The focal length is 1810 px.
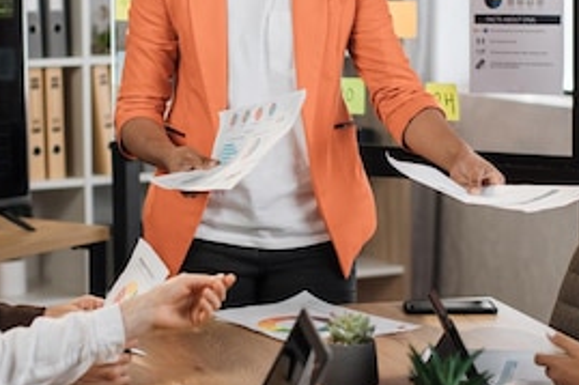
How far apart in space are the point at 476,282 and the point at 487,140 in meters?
0.53

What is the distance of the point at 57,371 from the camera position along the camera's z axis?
255cm

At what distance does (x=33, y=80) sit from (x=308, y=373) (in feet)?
11.9

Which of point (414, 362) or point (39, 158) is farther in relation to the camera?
point (39, 158)

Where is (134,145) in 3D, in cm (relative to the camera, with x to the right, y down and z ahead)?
(-30, -9, 349)

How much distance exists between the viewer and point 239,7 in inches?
137

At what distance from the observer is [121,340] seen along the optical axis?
259cm

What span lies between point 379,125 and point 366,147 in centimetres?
17

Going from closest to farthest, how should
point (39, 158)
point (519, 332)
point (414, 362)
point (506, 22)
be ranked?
point (414, 362) < point (519, 332) < point (506, 22) < point (39, 158)

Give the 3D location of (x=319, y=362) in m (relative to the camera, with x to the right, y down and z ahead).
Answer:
(0.04, 0.20, 2.12)

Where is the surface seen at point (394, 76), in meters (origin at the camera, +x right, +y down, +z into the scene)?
(0.21, -0.23, 3.61)

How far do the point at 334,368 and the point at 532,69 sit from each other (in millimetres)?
1943

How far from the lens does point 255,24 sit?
137 inches

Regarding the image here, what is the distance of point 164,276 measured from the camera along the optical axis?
2.87 meters

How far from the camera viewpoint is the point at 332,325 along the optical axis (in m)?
2.78

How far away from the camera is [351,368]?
2708 mm

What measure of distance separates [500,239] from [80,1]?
1.61 metres

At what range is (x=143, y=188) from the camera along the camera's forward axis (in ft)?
19.2

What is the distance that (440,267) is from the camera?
629cm

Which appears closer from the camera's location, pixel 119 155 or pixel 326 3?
pixel 326 3

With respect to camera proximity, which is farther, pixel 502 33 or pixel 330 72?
pixel 502 33

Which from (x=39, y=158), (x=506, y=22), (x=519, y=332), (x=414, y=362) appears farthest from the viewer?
(x=39, y=158)

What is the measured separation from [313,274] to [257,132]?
482mm
